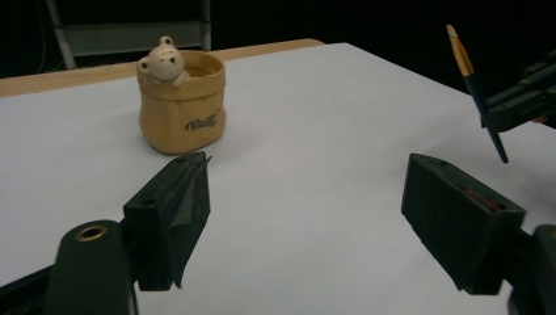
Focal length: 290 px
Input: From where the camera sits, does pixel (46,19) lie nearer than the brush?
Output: no
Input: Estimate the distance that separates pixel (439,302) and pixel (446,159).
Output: It's about 19.9 centimeters.
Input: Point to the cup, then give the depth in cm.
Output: (184,108), 25.2 centimeters
